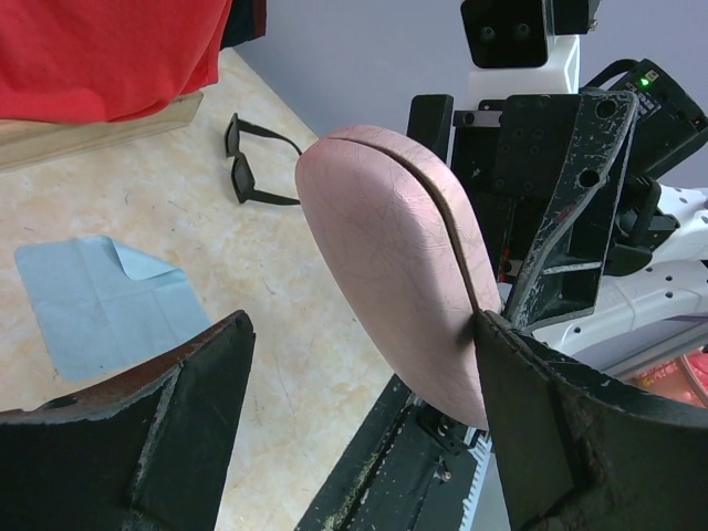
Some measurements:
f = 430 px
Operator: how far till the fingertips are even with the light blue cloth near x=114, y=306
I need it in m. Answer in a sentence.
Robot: The approach depth from the fingertips to the light blue cloth near x=114, y=306 is about 0.142 m.
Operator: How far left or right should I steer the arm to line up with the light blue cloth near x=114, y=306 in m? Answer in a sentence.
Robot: The horizontal offset in the image from the tool tip to the light blue cloth near x=114, y=306 is 0.228 m left.
